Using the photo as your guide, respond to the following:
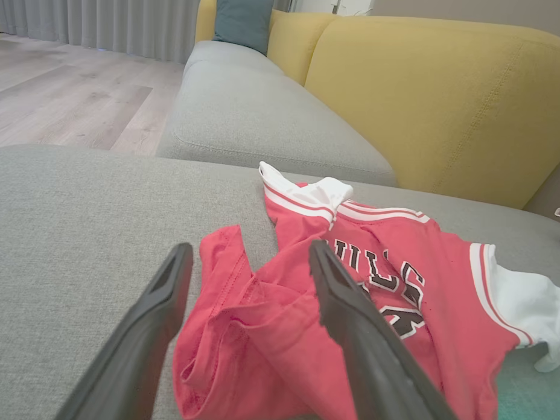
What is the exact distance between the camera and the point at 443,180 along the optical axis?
27.84 inches

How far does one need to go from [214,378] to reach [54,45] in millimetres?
3829

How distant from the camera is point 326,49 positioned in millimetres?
1369

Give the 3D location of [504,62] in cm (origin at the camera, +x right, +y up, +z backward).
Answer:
(43.0, 28.4, -60.6)

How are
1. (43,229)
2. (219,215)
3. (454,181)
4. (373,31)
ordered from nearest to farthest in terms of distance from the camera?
(43,229)
(219,215)
(454,181)
(373,31)

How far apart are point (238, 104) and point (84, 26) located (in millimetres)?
3287

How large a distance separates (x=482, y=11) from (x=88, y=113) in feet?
5.593

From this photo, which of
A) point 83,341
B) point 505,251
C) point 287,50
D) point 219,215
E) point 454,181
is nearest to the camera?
point 83,341

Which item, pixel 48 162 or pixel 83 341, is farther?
pixel 48 162

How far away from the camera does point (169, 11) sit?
3.017m

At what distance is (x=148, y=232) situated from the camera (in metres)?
0.260

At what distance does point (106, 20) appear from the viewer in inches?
114.67

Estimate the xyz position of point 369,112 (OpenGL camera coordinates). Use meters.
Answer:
(0.275, 0.304, -0.966)

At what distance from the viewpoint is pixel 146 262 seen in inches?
9.06

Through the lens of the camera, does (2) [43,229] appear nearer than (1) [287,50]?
Yes

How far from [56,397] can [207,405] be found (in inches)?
3.42

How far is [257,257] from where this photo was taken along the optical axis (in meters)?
0.267

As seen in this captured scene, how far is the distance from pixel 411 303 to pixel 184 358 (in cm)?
17.9

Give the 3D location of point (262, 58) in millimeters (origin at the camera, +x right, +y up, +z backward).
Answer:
(-123, 1013, -2013)

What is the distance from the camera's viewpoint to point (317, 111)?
3.148 ft

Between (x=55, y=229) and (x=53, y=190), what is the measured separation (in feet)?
0.235

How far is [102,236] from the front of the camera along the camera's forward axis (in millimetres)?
243

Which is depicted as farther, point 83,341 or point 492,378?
point 492,378
